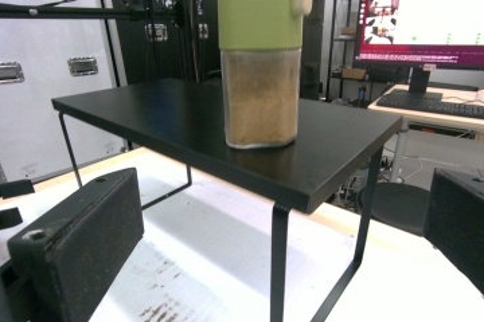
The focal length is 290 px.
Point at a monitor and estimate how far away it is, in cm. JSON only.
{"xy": [442, 30], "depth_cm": 118.8}
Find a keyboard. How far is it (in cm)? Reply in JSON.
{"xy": [442, 106], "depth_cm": 117.4}
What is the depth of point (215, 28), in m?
2.31
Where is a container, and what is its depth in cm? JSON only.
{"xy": [262, 74], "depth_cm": 20.4}
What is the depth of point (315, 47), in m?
2.38
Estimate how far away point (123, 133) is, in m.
0.29
